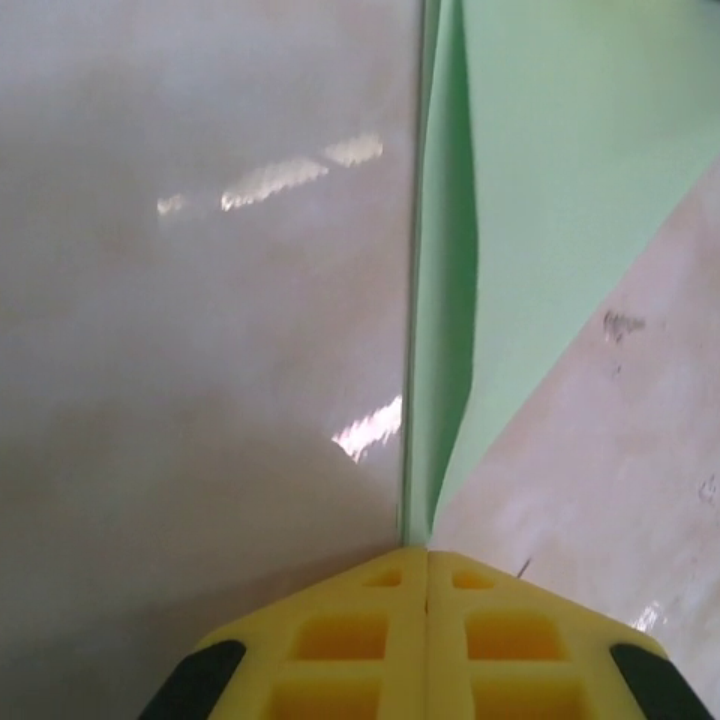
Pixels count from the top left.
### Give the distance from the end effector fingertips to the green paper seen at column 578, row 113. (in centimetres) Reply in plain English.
I'd put it at 8.1 centimetres.

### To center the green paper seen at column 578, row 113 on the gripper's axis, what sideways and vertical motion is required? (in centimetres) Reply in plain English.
It's 2.5 centimetres to the right and 6.7 centimetres up.

